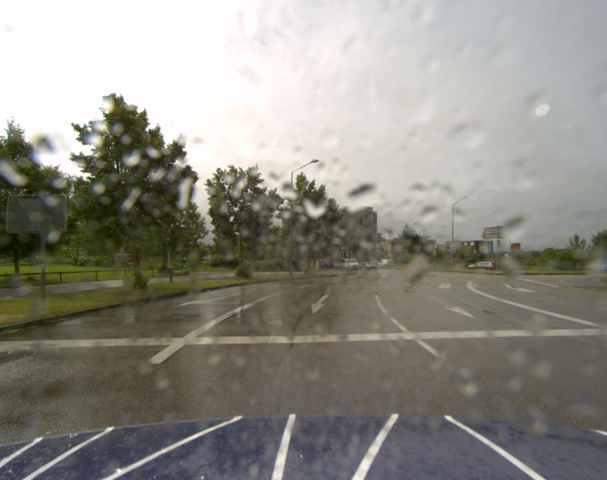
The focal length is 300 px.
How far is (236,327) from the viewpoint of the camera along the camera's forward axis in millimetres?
7210

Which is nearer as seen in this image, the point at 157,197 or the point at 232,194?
the point at 157,197

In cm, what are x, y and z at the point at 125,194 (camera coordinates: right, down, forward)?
(-758, -192, 1287)

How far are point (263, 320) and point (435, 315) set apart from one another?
5.12m

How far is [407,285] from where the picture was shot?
19.5 metres

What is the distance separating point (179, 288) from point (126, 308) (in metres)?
6.77

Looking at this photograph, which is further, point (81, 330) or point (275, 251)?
point (275, 251)

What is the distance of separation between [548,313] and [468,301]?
3161 millimetres

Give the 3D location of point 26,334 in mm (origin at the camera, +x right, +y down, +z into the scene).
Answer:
(-6440, 2185, 6694)

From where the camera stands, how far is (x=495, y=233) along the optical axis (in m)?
32.2

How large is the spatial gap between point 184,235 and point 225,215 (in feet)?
20.2

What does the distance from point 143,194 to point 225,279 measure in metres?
10.7

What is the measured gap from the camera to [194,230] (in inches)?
1064

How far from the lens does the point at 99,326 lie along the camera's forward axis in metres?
7.51

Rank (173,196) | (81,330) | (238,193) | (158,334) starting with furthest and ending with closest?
(238,193) → (173,196) → (81,330) → (158,334)

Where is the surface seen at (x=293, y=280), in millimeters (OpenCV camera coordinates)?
(-817, 3284, 23968)

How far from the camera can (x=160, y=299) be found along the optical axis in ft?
39.8

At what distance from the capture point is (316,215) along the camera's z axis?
3059 cm

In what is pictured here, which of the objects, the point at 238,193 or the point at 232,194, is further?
the point at 232,194

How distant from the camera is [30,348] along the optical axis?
5555mm

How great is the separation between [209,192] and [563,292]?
887 inches

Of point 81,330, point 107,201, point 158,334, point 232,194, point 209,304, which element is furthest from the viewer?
point 232,194

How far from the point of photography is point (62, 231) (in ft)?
28.4
